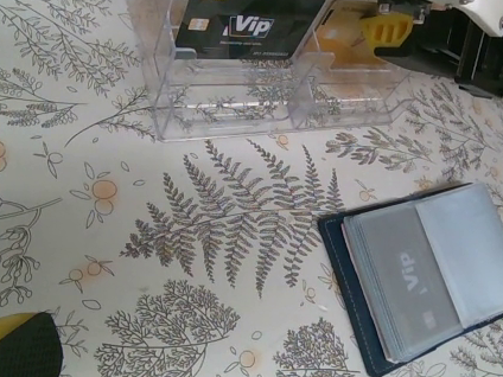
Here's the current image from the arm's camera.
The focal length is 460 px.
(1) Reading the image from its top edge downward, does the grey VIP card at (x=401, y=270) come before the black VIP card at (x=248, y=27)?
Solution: no
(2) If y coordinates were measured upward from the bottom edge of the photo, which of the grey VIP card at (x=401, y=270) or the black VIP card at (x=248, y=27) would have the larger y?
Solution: the black VIP card
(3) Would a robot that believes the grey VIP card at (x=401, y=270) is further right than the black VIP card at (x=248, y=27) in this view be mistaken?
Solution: no
